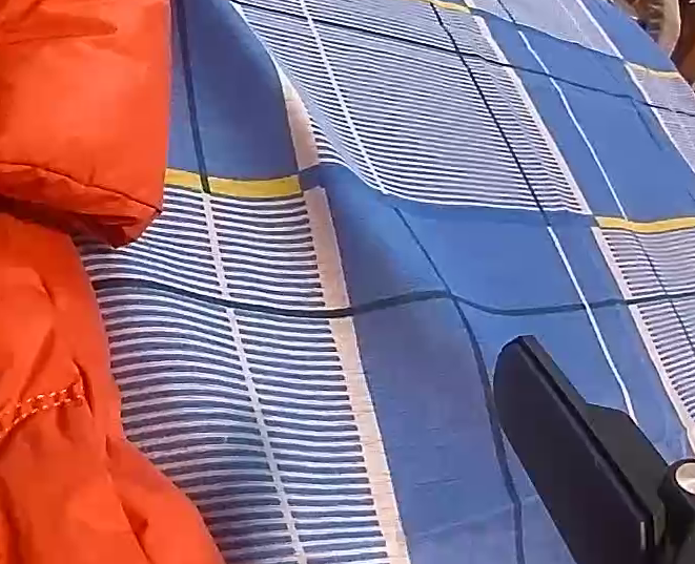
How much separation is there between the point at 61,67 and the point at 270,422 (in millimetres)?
102

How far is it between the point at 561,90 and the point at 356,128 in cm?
18.4

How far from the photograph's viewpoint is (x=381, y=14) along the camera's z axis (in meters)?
0.32

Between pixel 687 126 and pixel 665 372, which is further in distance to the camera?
pixel 687 126

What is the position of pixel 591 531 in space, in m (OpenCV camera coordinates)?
(0.035, 0.036, 0.083)

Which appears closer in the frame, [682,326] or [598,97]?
[682,326]

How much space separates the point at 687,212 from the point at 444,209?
0.22 m

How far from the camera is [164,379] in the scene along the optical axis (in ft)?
0.50

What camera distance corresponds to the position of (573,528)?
88 millimetres

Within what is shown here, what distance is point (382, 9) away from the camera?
321 mm

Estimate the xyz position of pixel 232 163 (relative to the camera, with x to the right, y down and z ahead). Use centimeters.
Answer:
(-3.8, -4.0, 21.2)

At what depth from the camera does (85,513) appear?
101mm

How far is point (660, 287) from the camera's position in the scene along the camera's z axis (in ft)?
1.02

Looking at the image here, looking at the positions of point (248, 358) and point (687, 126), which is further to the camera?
point (687, 126)

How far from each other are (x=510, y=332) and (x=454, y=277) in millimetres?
30

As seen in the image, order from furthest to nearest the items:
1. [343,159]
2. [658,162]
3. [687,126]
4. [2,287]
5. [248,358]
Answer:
[687,126], [658,162], [343,159], [248,358], [2,287]

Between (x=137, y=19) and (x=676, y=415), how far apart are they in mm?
268

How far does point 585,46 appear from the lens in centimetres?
43.8

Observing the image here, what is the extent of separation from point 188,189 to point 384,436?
0.316 ft

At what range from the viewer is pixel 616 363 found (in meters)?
0.26

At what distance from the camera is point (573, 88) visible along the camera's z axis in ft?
1.26

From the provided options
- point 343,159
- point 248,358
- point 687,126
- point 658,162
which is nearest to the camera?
point 248,358

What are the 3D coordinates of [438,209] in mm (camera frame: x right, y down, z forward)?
(37, -28, 256)
